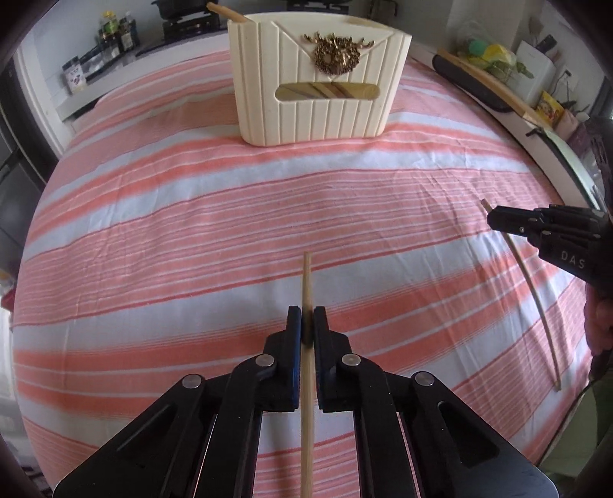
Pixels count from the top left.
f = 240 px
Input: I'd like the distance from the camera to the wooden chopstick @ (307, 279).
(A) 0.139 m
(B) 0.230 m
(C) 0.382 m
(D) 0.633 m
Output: (A) 0.139 m
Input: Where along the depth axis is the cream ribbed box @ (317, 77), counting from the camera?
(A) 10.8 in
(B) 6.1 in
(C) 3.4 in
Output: (B) 6.1 in
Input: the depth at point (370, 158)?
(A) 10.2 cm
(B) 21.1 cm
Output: (B) 21.1 cm
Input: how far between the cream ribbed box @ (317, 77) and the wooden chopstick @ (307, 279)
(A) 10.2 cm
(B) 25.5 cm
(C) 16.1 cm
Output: (C) 16.1 cm
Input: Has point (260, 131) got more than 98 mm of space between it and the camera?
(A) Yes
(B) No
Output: (A) Yes
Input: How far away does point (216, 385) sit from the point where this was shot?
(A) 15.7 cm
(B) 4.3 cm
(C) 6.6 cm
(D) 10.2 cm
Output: (C) 6.6 cm
